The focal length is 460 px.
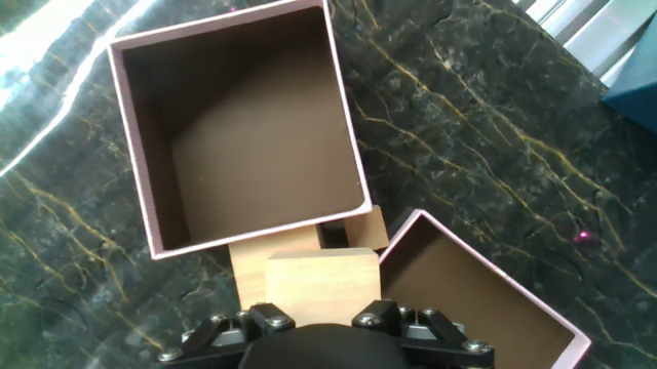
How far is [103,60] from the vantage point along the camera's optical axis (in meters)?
0.373

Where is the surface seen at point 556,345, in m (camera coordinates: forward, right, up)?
(0.349, 0.169, -0.125)

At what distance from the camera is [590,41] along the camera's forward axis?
0.364 m

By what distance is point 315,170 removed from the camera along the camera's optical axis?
364mm

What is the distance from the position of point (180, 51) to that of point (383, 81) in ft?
0.515

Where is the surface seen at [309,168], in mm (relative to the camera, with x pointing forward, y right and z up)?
(364, -17, 9)

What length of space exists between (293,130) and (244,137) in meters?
0.039

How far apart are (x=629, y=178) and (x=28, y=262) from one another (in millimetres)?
478

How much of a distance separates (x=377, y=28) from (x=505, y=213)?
0.177m

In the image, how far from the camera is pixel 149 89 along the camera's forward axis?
35.5 cm

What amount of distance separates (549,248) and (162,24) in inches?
13.87

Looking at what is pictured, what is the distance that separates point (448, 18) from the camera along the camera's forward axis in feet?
1.198

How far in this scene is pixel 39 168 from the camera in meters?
0.373

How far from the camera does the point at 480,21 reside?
36.5 cm

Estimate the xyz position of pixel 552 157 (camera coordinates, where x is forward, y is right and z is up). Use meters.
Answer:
(0.362, 0.172, 0.018)

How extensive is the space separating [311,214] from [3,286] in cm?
25.4

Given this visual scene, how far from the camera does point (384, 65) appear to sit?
36.6 cm

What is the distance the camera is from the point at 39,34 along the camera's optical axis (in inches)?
14.74
